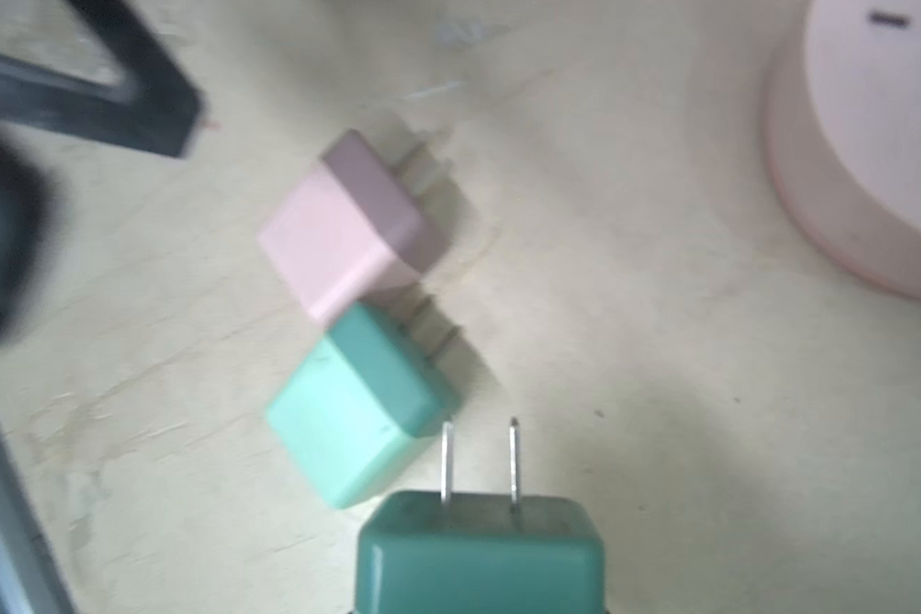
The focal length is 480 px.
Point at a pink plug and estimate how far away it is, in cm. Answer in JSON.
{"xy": [351, 243], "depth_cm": 14.1}
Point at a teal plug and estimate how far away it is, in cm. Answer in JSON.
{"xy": [478, 601], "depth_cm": 7.3}
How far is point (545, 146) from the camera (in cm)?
15.6
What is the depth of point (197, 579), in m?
0.17
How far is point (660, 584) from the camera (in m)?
0.14
